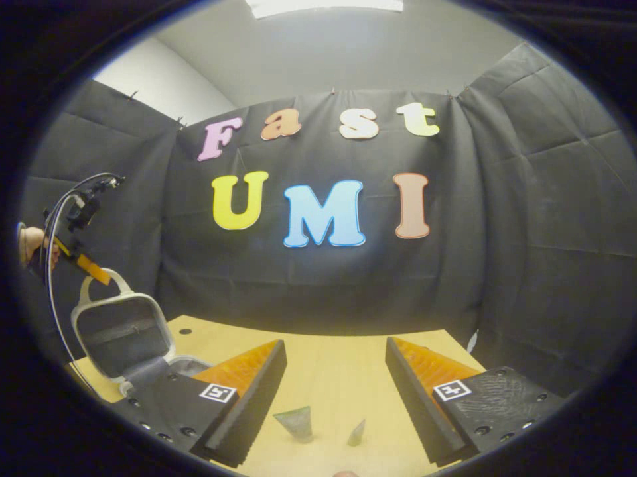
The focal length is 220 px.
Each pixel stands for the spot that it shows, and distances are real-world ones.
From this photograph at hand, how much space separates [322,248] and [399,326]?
0.490m

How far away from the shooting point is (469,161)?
71.4cm

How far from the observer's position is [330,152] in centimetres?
86.5

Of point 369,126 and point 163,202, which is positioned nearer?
point 369,126

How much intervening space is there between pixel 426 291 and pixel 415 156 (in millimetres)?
661

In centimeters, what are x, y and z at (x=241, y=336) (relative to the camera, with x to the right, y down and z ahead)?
(-28.8, 40.0, 65.5)

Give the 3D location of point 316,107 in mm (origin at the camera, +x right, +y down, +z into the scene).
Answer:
(-25, -768, 898)

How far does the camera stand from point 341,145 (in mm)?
858

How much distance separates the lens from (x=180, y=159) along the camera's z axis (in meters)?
1.043

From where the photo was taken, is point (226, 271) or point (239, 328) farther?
point (226, 271)

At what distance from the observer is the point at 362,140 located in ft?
2.759

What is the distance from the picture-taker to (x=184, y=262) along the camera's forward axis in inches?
37.74

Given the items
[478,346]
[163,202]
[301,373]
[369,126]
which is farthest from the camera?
[163,202]

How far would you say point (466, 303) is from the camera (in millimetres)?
695

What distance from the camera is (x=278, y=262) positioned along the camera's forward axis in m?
0.870

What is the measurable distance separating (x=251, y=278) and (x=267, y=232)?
0.242 metres

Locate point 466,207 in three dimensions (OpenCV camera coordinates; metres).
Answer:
(0.609, -0.155, 0.717)

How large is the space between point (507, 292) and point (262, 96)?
3.099m

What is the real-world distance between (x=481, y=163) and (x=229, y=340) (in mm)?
1323

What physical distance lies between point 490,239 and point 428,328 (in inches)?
19.71

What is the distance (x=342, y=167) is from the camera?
33.46 inches

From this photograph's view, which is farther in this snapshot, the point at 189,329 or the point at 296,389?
the point at 189,329

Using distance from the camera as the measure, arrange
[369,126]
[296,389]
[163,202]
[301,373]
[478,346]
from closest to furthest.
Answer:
[296,389], [301,373], [478,346], [369,126], [163,202]
